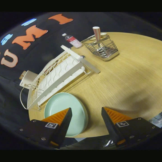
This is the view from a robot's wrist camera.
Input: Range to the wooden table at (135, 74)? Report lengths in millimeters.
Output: Approximately 157 mm.
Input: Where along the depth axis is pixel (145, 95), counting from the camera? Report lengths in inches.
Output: Approximately 4.5 in.
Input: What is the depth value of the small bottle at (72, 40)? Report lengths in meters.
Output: Approximately 0.427 m.
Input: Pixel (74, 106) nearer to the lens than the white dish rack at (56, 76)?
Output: Yes.
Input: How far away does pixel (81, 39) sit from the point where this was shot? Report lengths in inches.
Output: Approximately 24.7 in.
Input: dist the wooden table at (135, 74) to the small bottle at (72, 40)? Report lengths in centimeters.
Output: Approximately 44.7 cm.
